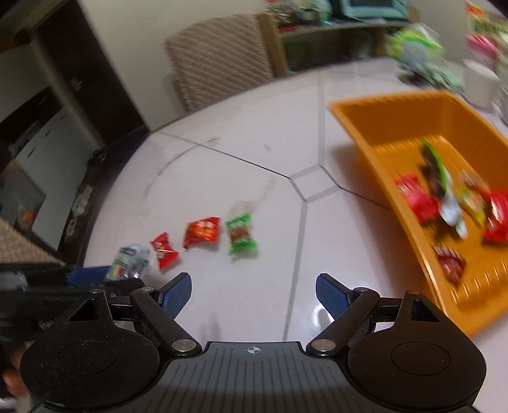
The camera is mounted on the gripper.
Query: Is the red-orange foil sachet too broad to fit between fingers with a 13 millimetres opening?
1) Yes
2) No
Result: 1
Query: Looking at this image, is the green-wrapped brown sweet placed to the right or the left of the small red twisted candy?
1) right
2) left
Result: 1
Query: Hey, how would you shift the red-orange foil sachet at (202, 231) so it ends up where the small red twisted candy at (163, 249) is? Use the camera's left/right, up/down and forward/back.
1) right by 46 millimetres; up by 21 millimetres; forward by 2 millimetres
2) right by 46 millimetres; down by 21 millimetres; forward by 2 millimetres
3) left by 46 millimetres; up by 21 millimetres; forward by 2 millimetres
4) left by 46 millimetres; down by 21 millimetres; forward by 2 millimetres
Result: 4
